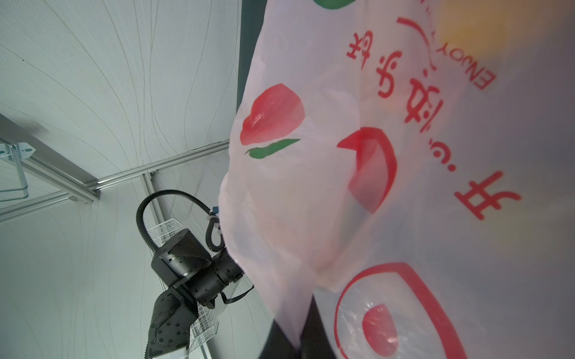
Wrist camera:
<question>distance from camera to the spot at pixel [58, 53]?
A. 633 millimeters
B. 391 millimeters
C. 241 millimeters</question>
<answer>B. 391 millimeters</answer>
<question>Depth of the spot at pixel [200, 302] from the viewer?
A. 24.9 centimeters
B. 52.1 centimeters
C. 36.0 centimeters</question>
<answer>C. 36.0 centimeters</answer>
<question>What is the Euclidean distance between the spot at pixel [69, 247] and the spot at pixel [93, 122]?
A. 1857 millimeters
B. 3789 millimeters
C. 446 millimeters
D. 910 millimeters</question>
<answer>C. 446 millimeters</answer>
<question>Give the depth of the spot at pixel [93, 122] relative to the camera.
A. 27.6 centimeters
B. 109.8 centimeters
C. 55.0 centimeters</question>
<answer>C. 55.0 centimeters</answer>
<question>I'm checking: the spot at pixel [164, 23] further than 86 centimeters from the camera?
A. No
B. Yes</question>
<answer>A. No</answer>
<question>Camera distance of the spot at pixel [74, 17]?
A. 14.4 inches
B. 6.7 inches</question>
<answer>A. 14.4 inches</answer>
